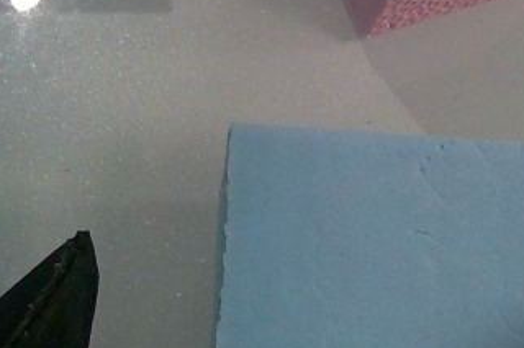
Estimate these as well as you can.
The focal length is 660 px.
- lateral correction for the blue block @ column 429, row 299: right
